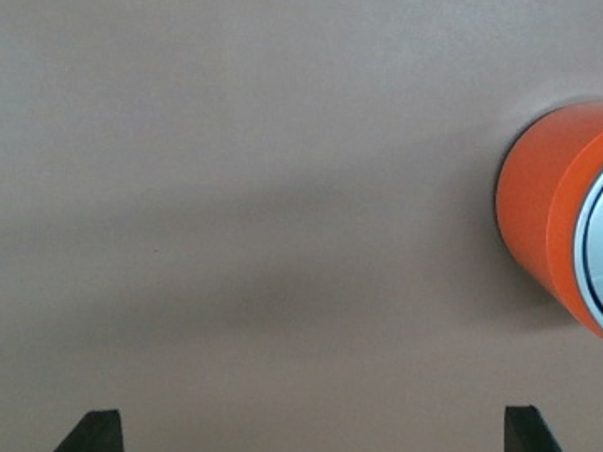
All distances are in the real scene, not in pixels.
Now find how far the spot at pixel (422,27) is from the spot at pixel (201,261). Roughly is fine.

From the spot at pixel (201,261) to the spot at pixel (422,27) it is 31cm.

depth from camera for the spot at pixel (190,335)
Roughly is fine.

The scene depth at the spot at pixel (190,335) is 66cm.

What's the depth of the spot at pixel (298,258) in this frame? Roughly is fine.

From where the picture was taken, the spot at pixel (298,258) is about 63cm away.

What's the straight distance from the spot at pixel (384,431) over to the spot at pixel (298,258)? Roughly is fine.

The spot at pixel (384,431) and the spot at pixel (298,258) sit about 20cm from each other.

